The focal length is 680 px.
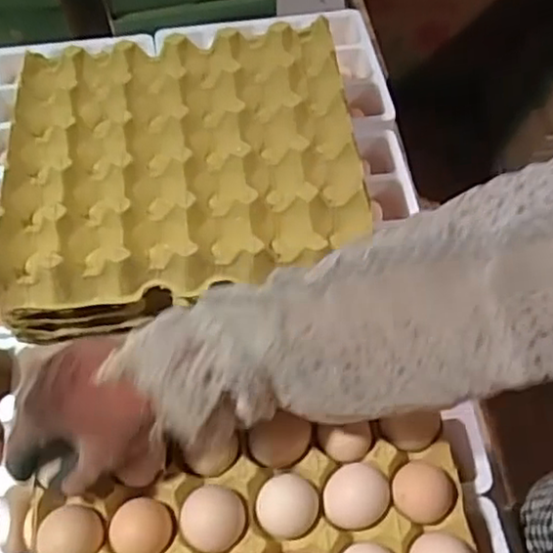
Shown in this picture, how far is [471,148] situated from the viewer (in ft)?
5.39

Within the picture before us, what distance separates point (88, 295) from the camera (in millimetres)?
521

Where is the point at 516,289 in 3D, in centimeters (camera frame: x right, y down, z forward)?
(11.8, 0.6, 33.4)

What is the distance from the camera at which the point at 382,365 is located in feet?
1.25

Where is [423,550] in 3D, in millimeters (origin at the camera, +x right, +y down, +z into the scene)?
(98, 182, 451)

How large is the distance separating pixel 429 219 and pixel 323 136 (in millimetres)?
260

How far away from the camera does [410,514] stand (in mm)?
460

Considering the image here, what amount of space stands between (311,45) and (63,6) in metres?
0.32

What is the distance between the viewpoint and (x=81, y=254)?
0.55 m

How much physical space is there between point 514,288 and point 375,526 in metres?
0.21

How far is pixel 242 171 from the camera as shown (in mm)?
575

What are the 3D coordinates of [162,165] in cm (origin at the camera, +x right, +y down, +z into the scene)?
(-9.9, -9.6, 59.2)

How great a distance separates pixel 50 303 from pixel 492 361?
32.3 cm

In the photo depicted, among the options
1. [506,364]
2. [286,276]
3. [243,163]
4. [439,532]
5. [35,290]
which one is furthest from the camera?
[243,163]

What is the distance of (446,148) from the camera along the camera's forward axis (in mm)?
1648

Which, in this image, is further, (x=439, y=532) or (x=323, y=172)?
(x=323, y=172)

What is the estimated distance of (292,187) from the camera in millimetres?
577

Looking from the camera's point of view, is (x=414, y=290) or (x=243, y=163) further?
(x=243, y=163)

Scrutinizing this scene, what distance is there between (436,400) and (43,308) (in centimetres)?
29.7

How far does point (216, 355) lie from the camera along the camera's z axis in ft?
1.27

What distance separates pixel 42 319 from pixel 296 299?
0.782 feet

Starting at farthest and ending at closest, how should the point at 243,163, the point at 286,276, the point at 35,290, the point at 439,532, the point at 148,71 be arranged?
1. the point at 148,71
2. the point at 243,163
3. the point at 35,290
4. the point at 439,532
5. the point at 286,276

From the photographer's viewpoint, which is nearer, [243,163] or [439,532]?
[439,532]
